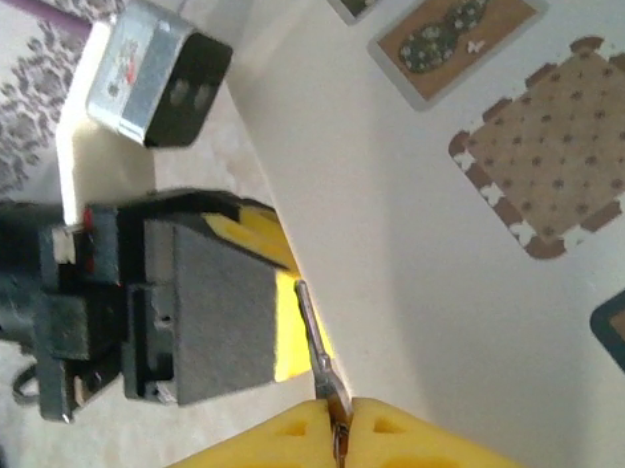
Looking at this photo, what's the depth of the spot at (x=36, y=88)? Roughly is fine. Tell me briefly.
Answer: The spot at (x=36, y=88) is at a depth of 62cm.
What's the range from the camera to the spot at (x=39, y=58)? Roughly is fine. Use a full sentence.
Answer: The photo places the spot at (x=39, y=58) at a depth of 61cm.
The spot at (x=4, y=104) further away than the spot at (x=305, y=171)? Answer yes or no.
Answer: Yes.
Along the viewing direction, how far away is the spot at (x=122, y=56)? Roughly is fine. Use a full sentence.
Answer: In camera coordinates, the spot at (x=122, y=56) has a depth of 16cm.
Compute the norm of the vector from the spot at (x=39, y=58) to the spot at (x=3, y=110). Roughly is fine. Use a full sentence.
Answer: The 3D distance between the spot at (x=39, y=58) and the spot at (x=3, y=110) comes to 7cm.
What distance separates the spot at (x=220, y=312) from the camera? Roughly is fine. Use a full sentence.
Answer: From where the picture was taken, the spot at (x=220, y=312) is about 16cm away.
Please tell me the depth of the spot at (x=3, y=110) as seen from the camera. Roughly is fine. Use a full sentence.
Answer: Along the camera's viewing axis, the spot at (x=3, y=110) is 60cm out.
